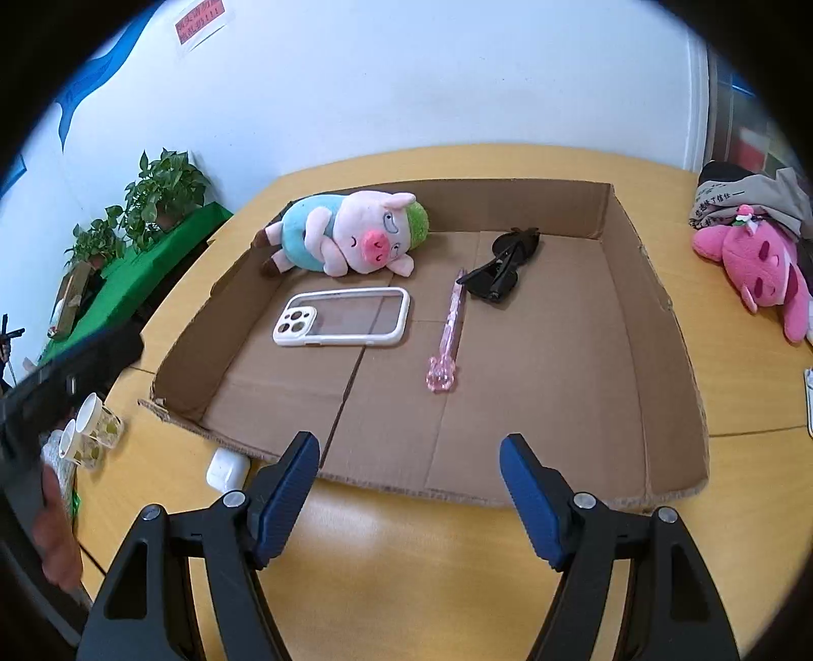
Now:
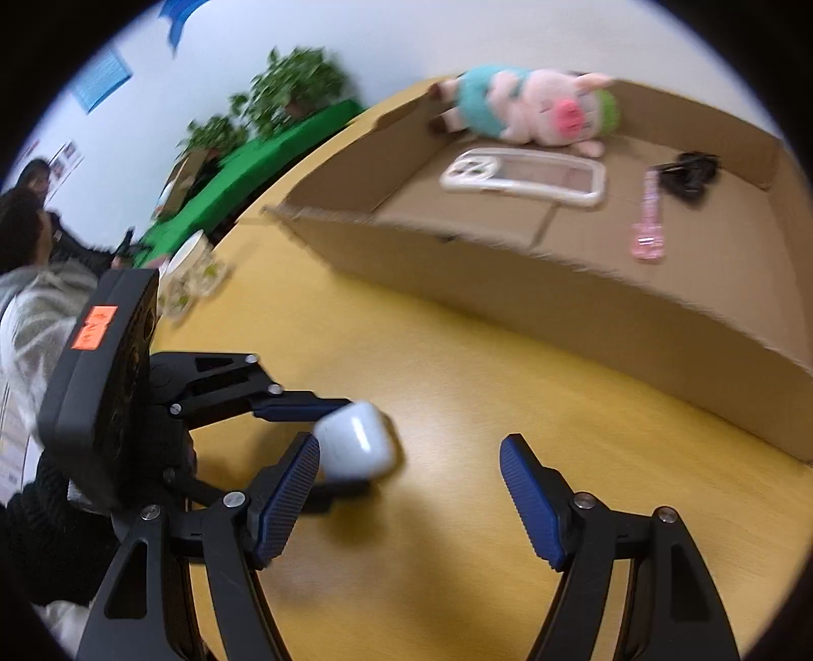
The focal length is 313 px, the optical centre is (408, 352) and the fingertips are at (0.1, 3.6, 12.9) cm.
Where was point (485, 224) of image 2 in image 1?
[307, 381]
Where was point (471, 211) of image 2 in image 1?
[297, 367]
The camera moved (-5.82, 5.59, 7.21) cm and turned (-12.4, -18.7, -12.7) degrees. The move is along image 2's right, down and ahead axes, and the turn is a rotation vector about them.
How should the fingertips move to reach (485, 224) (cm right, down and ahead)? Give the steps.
Match in image 1: (307, 381)
Lens distortion: too large to triangulate
Depth: about 23.0 cm
Right of the camera: about 6.1 cm
Down from the camera: about -10.2 cm
From the fingertips = (right, down, depth) - fingertips = (6.1, -10.2, 23.0) - (0.1, 3.6, 12.9) = (6.0, -13.8, 10.1) cm
Is that point where the fingertips would close? no
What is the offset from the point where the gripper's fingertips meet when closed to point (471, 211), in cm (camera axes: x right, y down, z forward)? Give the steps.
Match in image 1: (297, 367)
Lens distortion: too large to triangulate
Depth: about 24.4 cm
Right of the camera: about 5.3 cm
Down from the camera: about -12.0 cm
From the fingertips = (right, down, depth) - fingertips = (5.3, -12.0, 24.4) - (0.1, 3.6, 12.9) = (5.2, -15.6, 11.5) cm
Is that point where the fingertips would close? no
